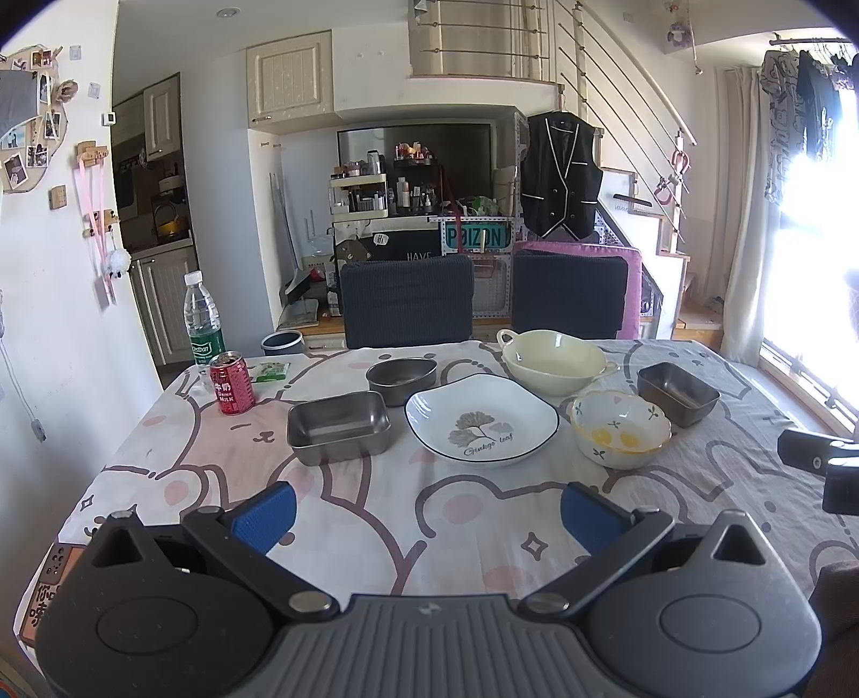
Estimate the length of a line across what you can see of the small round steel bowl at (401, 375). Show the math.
Actual size ≈ 10.9 cm
Edges: (369, 386), (436, 378)
Size in pixels = √((436 − 369)² + (386 − 378)²) = 67 px
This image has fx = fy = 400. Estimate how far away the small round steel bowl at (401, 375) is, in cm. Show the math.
Distance from the camera = focal length × actual size / size in pixels = 400 × 10.9 / 67 = 65.1 cm
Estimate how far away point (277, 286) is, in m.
2.343
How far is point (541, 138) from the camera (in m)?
1.739
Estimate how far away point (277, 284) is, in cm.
234.3
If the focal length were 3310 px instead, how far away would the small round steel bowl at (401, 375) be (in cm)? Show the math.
Distance from the camera = focal length × actual size / size in pixels = 3310 × 10.9 / 67 = 538.5 cm
